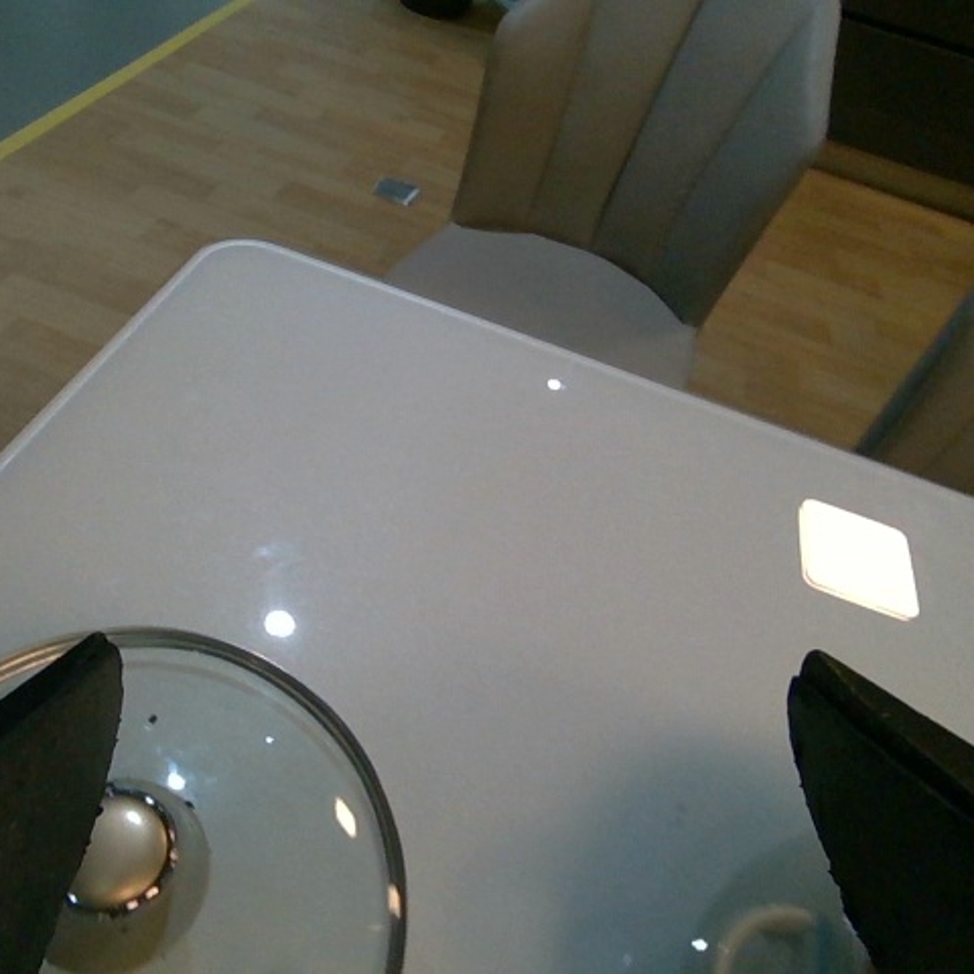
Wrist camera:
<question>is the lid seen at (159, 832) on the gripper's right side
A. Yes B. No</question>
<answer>B</answer>
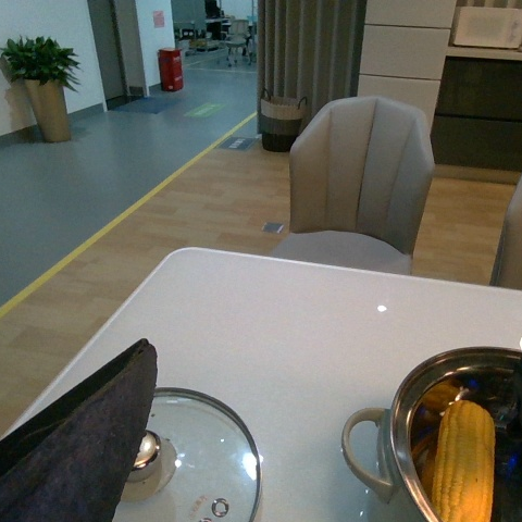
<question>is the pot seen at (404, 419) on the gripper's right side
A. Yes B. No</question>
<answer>A</answer>
